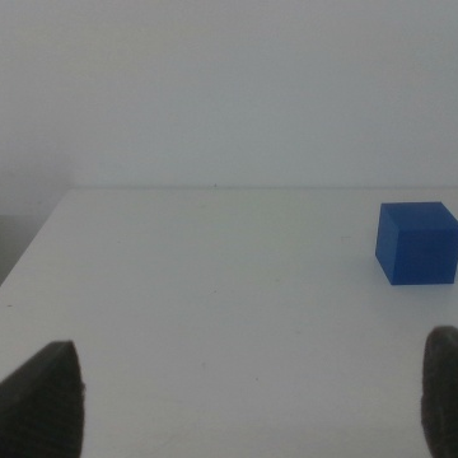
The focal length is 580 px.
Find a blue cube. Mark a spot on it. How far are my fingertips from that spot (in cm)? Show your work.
Where the fingertips would meet: pixel (257, 379), depth ≈ 11.9 cm
Blue cube: pixel (421, 230), depth ≈ 44.1 cm
Ahead = object depth - fingertip depth = 44.1 - 11.9 = 32.2 cm
Right of the fingertips ≈ 13.6 cm
Down from the fingertips ≈ -3.0 cm
Total distance = √(ahead² + right² + down²) = √(32.2² + 13.6² + (-3.0)²) = 35.1 cm
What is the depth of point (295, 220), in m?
0.577
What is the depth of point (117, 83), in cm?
60.0
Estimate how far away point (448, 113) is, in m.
0.607
